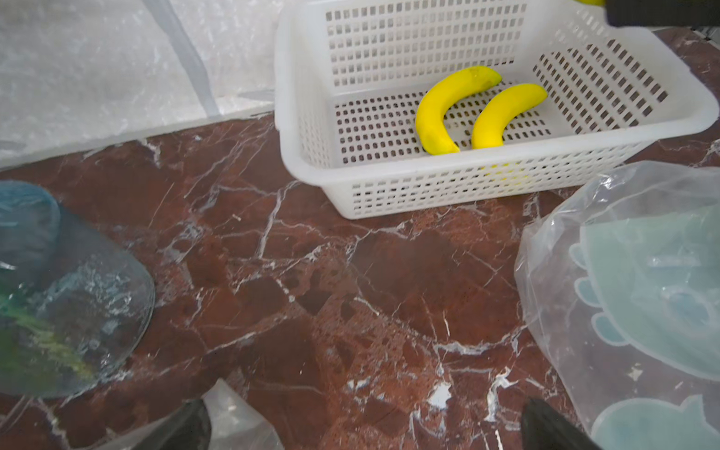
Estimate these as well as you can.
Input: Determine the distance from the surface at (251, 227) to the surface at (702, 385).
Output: 410 millimeters
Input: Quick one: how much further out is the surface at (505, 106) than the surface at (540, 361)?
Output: 119 millimeters
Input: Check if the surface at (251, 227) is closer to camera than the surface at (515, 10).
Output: yep
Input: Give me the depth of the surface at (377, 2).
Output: 370 millimeters
